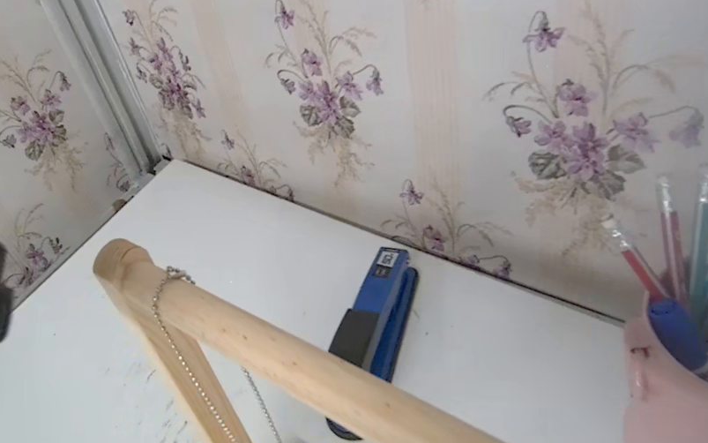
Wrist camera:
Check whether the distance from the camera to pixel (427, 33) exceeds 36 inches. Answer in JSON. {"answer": false}
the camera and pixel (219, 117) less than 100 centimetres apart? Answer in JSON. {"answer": true}
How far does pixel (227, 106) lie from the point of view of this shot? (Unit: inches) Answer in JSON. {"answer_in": 25.0}
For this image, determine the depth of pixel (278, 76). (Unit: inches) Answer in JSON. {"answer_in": 22.3}
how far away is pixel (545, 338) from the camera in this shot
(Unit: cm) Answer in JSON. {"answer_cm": 49.2}
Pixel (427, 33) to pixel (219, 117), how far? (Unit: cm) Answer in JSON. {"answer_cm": 28.0}
